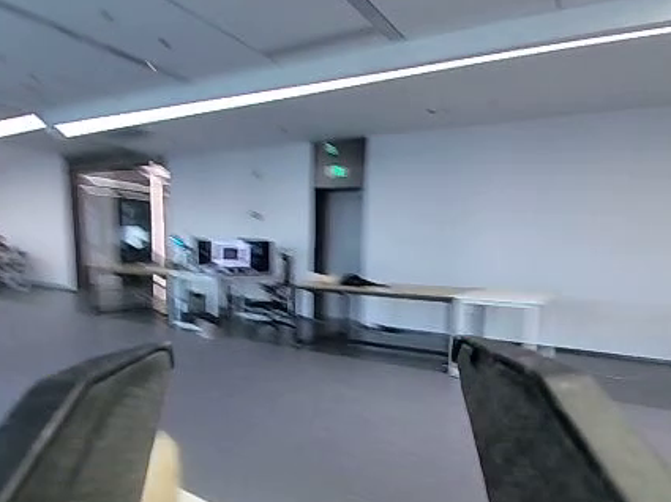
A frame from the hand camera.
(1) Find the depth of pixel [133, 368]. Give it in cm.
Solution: 8.0 cm
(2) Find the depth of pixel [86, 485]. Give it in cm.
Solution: 6.4 cm
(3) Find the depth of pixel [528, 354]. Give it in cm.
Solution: 7.9 cm
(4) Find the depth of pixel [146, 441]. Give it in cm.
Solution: 8.3 cm
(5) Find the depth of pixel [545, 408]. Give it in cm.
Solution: 6.4 cm
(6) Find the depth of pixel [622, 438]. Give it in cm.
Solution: 5.9 cm
